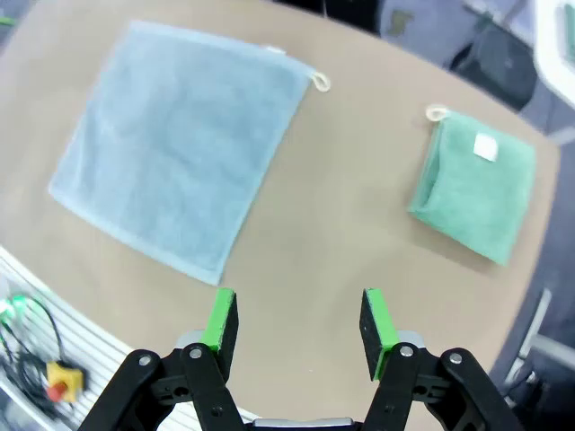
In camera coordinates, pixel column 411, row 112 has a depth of seventeen inches.
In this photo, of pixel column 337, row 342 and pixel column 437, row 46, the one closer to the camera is pixel column 337, row 342.
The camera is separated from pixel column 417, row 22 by fifty-three inches.
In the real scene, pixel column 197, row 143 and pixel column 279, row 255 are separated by eight inches, point to point.
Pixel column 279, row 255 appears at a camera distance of seventeen inches.
